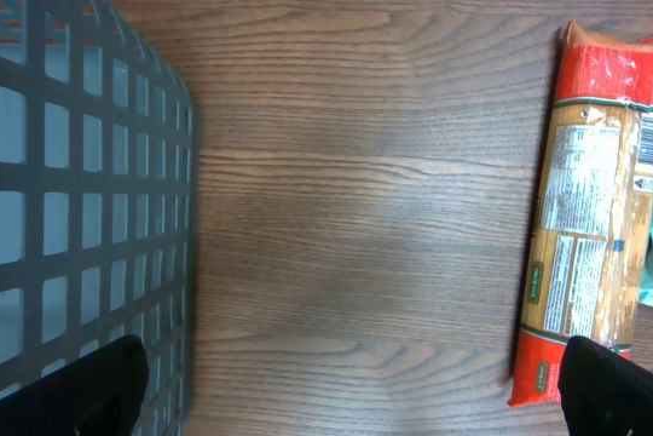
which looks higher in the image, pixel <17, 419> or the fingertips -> The fingertips
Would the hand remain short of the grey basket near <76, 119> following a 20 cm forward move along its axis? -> No
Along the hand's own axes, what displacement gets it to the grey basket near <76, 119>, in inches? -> Left by 5.2 in, up by 1.3 in, forward by 4.8 in
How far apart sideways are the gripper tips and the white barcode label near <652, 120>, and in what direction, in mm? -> Right by 228 mm
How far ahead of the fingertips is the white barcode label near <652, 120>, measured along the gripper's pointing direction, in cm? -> 22.2 cm
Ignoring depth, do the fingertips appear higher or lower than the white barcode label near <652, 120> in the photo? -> Lower
